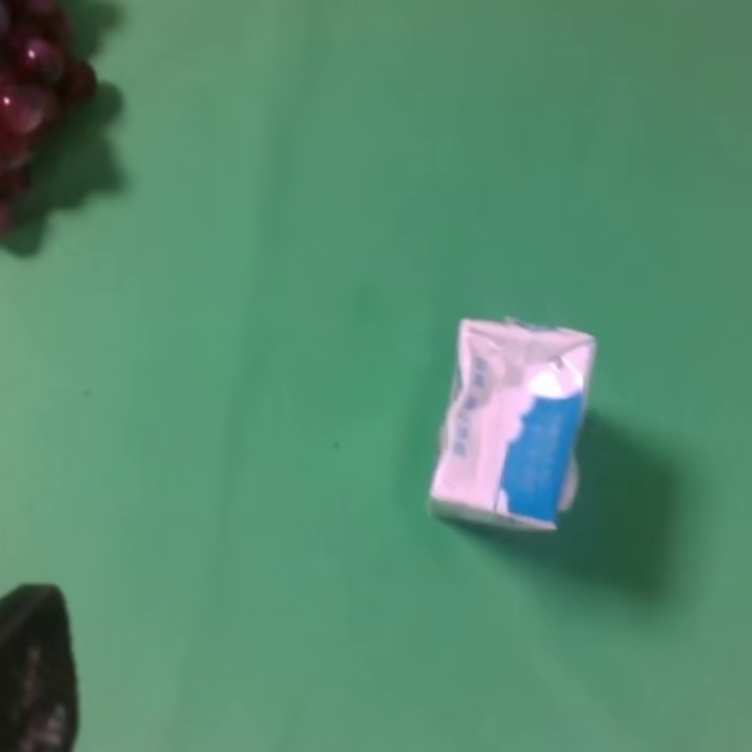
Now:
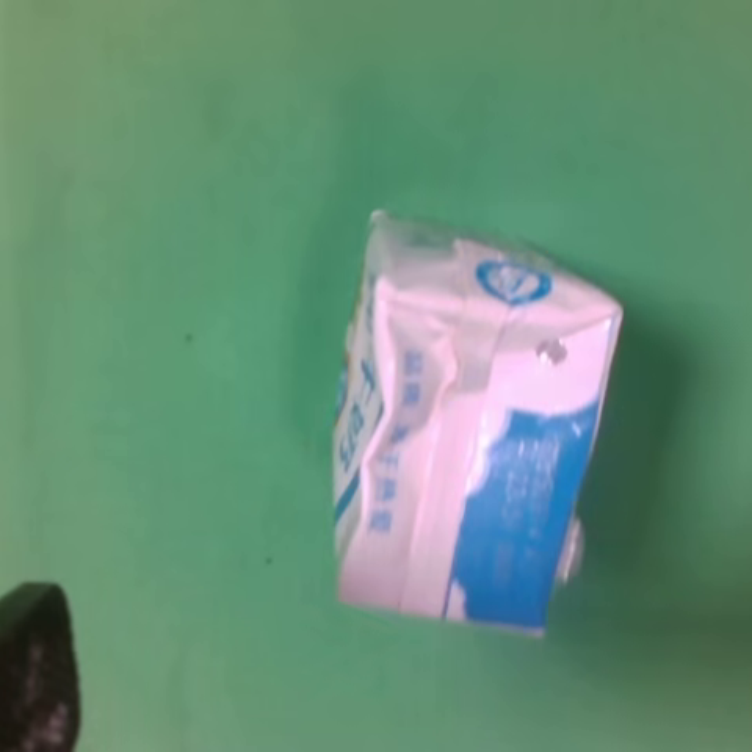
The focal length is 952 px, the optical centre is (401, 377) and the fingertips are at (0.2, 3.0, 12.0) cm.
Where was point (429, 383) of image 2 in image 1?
[489, 379]
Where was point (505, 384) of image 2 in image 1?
[531, 382]
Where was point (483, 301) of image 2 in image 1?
[518, 331]
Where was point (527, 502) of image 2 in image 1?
[544, 445]
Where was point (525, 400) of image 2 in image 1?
[542, 390]
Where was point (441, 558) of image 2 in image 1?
[494, 474]
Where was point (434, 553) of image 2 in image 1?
[490, 471]
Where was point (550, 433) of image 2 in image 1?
[557, 409]
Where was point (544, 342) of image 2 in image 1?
[552, 356]
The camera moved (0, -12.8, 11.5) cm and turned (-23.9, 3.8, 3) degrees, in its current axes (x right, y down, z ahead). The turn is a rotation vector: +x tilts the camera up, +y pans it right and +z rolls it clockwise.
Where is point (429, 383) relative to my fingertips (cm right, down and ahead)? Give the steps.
In image 1: (489, 379)
Lens distortion: small
With the camera's turn undone = (489, 379) rotated by (23.9, -3.8, -3) degrees = (419, -45)
Disparity in y = -45 − 383 = -428 px
Pixels from centre = -45 − 377 = -422 px
Depth = (focal length × move down − pixels from centre × move ahead) ÷ disparity = (952 × (-12.8) − (-422) × 11.5) ÷ (-428) = (-12185.6 − (-4853)) ÷ (-428) = -7332.6 ÷ (-428) = 17.1 cm
Right of the camera = (x − centre x) × depth ÷ focal length = (429 − 401) × 17.1 ÷ 952 = 0.5 cm
Down from the camera = (y − centre y) × depth ÷ focal length = (383 − 377) × 17.1 ÷ 952 = 0.1 cm
From the fingertips = (right, down, depth) − fingertips = (0.5, 0.1, 17.1) − (0.2, 3.0, 12.0) = (0.3, -2.9, 5.1) cm
Between the fingers? no
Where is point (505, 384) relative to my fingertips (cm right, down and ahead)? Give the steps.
In image 1: (531, 382)
Lens distortion: small
With the camera's turn undone = (531, 382) rotated by (23.9, -3.8, -3) degrees = (464, -43)
Disparity in y = -43 − 384 = -427 px
Pixels from centre = -43 − 377 = -420 px
Depth = (focal length × move down − pixels from centre × move ahead) ÷ disparity = (952 × (-12.8) − (-420) × 11.5) ÷ (-427) = (-12185.6 − (-4830)) ÷ (-427) = -7355.6 ÷ (-427) = 17.2 cm
Right of the camera = (x − centre x) × depth ÷ focal length = (505 − 401) × 17.2 ÷ 952 = 1.9 cm
Down from the camera = (y − centre y) × depth ÷ focal length = (384 − 377) × 17.2 ÷ 952 = 0.1 cm
From the fingertips = (right, down, depth) − fingertips = (1.9, 0.1, 17.2) − (0.2, 3.0, 12.0) = (1.7, -2.9, 5.2) cm
Between the fingers? no
